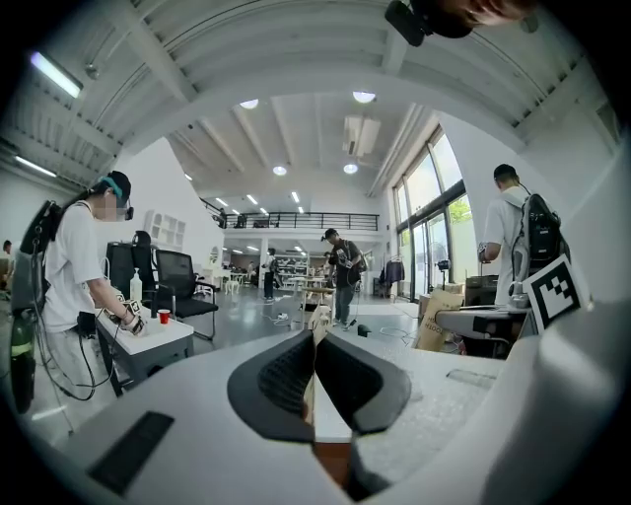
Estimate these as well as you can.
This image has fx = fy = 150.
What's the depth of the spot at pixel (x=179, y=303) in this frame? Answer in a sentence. The spot at pixel (x=179, y=303) is at a depth of 115.5 cm.
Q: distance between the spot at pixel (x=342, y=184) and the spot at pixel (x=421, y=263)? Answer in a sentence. A string stretched from the spot at pixel (x=342, y=184) to the spot at pixel (x=421, y=263) would measure 472.1 cm.
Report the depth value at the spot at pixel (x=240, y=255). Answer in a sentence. From the lens, the spot at pixel (x=240, y=255) is about 664.4 cm away.
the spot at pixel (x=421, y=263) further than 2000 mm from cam yes
